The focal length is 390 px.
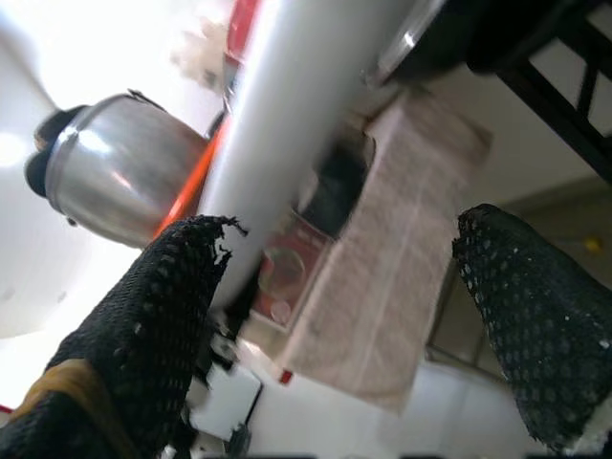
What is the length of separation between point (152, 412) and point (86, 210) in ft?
2.469

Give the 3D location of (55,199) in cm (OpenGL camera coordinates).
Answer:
(-45.9, 4.4, -71.1)

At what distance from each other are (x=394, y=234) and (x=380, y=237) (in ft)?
0.094

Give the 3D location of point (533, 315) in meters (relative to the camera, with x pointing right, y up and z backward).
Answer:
(0.041, -0.017, -0.070)

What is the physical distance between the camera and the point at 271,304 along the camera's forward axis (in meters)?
0.668

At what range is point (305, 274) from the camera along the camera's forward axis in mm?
690

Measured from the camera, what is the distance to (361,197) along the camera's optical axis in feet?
2.320

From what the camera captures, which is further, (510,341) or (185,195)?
(185,195)

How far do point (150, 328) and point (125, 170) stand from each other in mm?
720

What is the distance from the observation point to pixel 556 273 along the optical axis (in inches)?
2.62

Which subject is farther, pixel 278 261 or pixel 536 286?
pixel 278 261

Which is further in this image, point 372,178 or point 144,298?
point 372,178

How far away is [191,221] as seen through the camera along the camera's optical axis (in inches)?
3.68

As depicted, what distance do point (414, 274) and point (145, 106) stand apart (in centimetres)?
61.5

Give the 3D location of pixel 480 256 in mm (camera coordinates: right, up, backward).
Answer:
(38, -7, -83)

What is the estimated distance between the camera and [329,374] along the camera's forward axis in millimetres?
626

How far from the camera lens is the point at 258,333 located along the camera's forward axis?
2.149 ft

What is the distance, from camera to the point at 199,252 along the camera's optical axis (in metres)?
0.083

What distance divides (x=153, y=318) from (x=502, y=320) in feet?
0.216

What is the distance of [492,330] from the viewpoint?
8.1cm

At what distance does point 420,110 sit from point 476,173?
0.168 meters
